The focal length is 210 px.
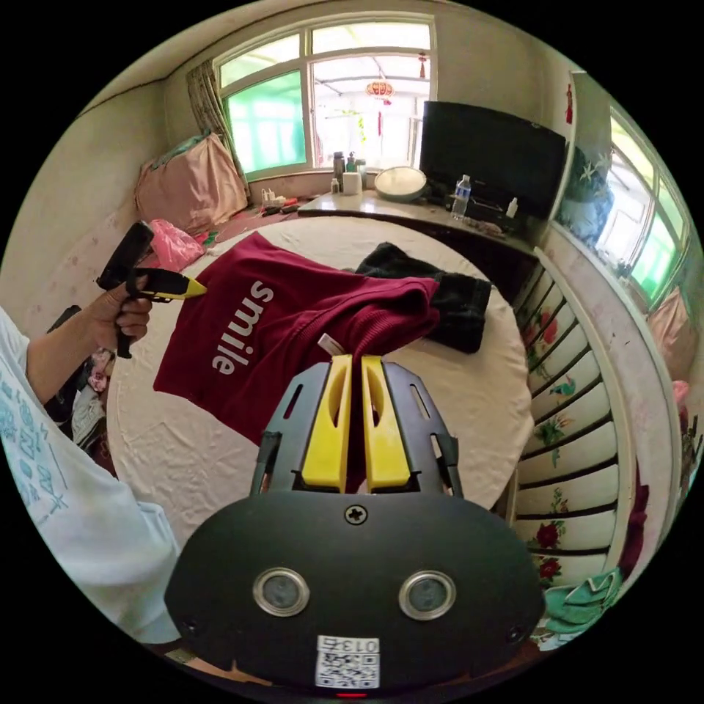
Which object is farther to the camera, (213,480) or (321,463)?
(213,480)

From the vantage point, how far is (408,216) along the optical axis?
2.593ft

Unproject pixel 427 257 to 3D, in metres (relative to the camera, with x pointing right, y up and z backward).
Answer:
(0.250, 0.332, -0.615)

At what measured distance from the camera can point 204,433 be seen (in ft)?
0.979

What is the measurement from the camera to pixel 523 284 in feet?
2.721

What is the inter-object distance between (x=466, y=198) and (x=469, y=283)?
695 mm

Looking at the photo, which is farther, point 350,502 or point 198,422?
point 198,422

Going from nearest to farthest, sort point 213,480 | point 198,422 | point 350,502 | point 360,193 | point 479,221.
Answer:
1. point 350,502
2. point 213,480
3. point 198,422
4. point 479,221
5. point 360,193

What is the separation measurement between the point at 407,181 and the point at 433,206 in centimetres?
22.1

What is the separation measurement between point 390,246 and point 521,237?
0.936m

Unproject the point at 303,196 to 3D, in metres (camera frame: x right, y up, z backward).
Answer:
(-0.381, 1.240, -1.274)

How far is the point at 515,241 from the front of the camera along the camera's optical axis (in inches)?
29.07

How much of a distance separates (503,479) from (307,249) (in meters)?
0.798

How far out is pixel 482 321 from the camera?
0.358m

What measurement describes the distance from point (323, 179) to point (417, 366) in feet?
5.125

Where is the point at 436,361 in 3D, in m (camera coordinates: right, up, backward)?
(0.162, -0.009, -0.378)

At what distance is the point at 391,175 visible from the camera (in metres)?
0.942

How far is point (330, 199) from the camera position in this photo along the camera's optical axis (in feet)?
3.165

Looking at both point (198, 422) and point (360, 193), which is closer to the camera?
point (198, 422)

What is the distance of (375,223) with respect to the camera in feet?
2.564

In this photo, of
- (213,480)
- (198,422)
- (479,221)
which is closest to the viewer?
(213,480)

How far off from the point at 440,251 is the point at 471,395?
1.822 feet

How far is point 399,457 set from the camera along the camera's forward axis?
6.5 centimetres
